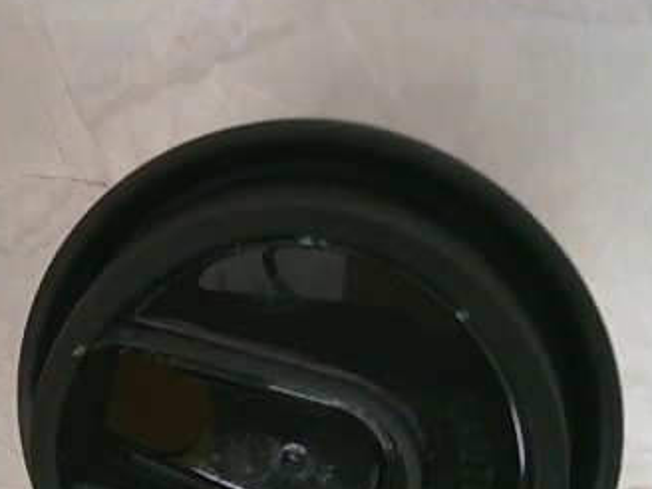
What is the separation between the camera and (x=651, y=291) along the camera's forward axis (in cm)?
21.1

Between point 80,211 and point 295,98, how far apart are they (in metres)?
0.071

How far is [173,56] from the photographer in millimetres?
217

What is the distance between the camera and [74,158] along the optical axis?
0.224 m

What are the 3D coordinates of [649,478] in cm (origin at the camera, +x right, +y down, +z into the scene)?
(9.0, 6.5, 21.9)

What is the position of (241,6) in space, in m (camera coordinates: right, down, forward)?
(-0.023, -0.064, 0.213)

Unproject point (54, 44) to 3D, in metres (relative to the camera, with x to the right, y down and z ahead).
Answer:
(-0.077, -0.056, 0.220)

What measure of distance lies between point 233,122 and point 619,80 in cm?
10.1

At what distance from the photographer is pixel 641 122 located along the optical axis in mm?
206

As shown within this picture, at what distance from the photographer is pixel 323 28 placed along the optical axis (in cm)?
21.1

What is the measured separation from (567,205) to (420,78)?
5.1cm

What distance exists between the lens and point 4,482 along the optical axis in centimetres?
24.3

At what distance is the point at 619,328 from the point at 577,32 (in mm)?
79

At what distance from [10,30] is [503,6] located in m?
0.136

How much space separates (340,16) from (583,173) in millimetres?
76

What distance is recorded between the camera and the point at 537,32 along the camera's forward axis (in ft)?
0.673

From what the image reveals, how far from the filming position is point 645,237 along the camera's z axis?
21.0cm

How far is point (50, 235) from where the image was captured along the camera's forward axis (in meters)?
0.229
